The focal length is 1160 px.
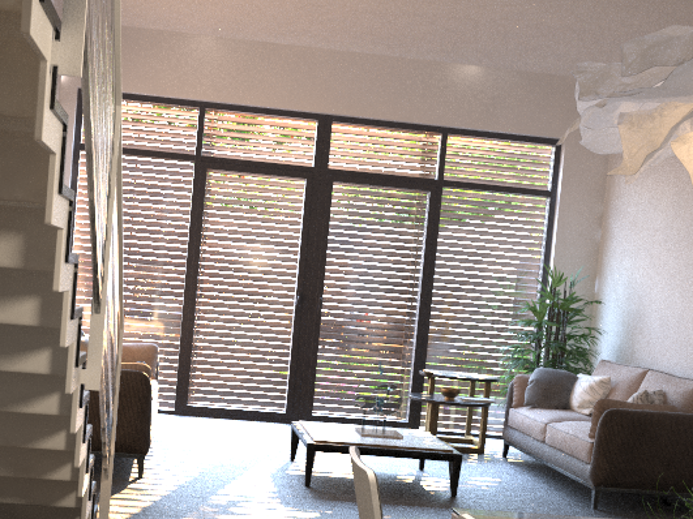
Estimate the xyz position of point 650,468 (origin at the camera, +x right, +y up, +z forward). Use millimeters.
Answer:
(2026, -1397, 7677)

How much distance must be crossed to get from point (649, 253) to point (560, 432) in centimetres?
226

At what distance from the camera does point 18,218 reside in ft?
10.3

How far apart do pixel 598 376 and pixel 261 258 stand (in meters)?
3.31

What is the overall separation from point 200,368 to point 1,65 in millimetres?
8366

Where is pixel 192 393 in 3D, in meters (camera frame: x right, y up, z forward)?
(-1.45, -1.26, 10.77)

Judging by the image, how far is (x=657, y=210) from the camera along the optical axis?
9.90 meters

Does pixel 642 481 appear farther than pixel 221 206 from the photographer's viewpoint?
No

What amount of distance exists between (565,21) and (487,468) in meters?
3.45

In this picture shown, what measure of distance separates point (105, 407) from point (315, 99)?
648 centimetres

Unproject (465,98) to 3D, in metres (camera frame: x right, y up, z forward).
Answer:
(1.10, 1.49, 10.99)

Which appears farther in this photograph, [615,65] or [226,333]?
[226,333]

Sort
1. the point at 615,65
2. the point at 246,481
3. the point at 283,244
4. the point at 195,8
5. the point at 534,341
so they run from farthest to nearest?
1. the point at 283,244
2. the point at 534,341
3. the point at 195,8
4. the point at 246,481
5. the point at 615,65

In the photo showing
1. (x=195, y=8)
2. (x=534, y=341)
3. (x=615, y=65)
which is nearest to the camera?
(x=615, y=65)

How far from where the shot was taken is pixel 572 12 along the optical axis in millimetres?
8471

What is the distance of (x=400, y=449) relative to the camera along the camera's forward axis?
7.61 m

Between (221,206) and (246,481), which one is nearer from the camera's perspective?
(246,481)

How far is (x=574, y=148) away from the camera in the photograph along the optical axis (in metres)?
11.1

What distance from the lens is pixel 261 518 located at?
6.36 m

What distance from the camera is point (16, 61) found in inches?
101

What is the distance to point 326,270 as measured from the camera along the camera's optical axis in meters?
11.0

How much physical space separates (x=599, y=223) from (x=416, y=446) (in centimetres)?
427

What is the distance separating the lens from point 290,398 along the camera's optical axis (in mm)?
10822
